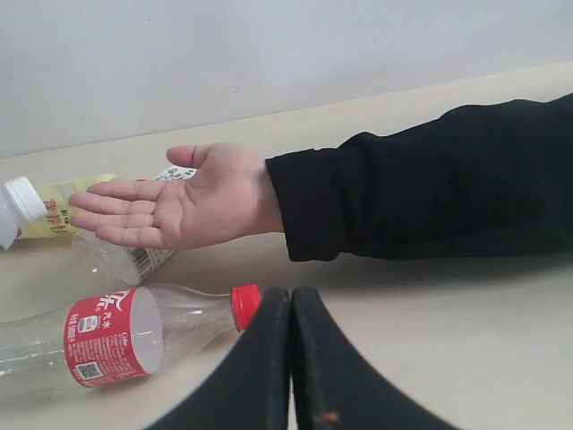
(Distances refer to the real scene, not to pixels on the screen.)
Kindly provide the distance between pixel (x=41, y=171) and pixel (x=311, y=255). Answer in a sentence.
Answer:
The real-world distance between pixel (x=41, y=171) and pixel (x=311, y=255) is approximately 0.55 m.
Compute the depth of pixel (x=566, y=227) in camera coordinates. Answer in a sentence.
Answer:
From the lens, pixel (x=566, y=227) is about 0.30 m away.
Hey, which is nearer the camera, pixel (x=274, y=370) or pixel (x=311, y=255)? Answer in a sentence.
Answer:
From the camera's viewpoint, the closer of pixel (x=274, y=370) and pixel (x=311, y=255) is pixel (x=274, y=370).
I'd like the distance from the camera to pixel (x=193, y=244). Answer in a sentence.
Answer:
The scene depth at pixel (x=193, y=244) is 0.33 m.
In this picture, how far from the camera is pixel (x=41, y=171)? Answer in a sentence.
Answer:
Looking through the camera, pixel (x=41, y=171) is about 0.69 m away.
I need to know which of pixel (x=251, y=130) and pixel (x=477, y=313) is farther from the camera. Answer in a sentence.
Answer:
Between pixel (x=477, y=313) and pixel (x=251, y=130), the one that lies farther from the camera is pixel (x=251, y=130).
